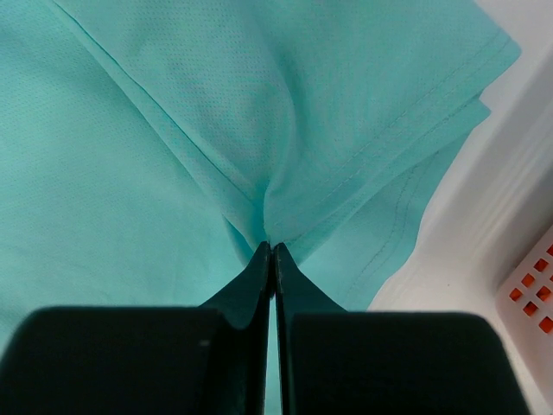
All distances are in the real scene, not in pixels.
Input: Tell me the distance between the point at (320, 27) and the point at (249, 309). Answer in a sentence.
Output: The point at (320, 27) and the point at (249, 309) are 5.0 inches apart.
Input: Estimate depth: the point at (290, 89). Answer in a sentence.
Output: The image puts the point at (290, 89) at a depth of 6.2 inches.
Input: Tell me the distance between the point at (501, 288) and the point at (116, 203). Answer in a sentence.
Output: distance from the point at (501, 288) to the point at (116, 203) is roughly 8.7 inches
